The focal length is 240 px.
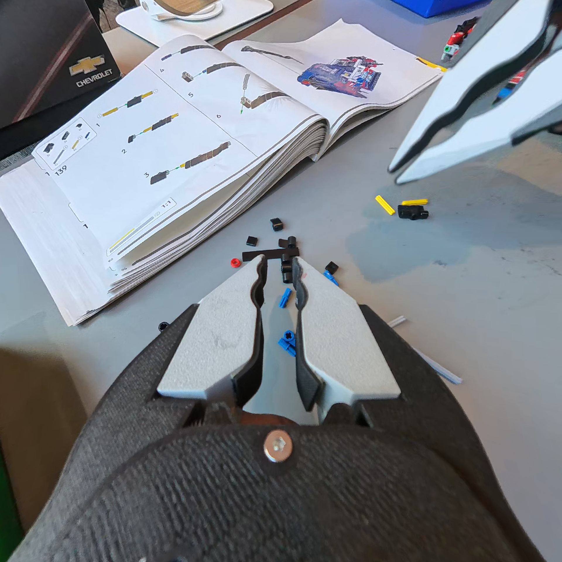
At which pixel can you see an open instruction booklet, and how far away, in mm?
[182, 137], 216 mm

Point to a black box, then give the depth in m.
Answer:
(45, 61), 0.257 m

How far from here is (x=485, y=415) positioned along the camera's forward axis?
152 mm

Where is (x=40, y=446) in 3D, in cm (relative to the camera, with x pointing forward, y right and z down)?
(14.3, -14.6, 10.0)

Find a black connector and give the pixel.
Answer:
(412,212)

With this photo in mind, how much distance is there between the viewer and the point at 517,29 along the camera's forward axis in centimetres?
13.0

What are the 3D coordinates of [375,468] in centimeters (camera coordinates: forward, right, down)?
(4.7, 1.9, 3.7)

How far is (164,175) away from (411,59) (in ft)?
1.275

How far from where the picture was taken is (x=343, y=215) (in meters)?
0.221

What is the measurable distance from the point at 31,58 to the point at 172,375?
395mm

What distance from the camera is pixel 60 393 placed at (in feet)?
0.510

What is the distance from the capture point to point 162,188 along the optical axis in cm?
20.1

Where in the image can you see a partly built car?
(456, 39)

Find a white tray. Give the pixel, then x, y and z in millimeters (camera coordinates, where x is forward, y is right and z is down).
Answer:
(246, 10), at (395, -58, -452)

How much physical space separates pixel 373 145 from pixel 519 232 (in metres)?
0.162

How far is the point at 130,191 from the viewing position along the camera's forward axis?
206 mm

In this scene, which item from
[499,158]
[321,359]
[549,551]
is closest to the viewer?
[321,359]

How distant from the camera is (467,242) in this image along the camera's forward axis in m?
0.208

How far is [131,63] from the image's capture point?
0.329 m

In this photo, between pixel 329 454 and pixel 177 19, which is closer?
pixel 329 454

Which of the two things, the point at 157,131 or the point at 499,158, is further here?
the point at 499,158
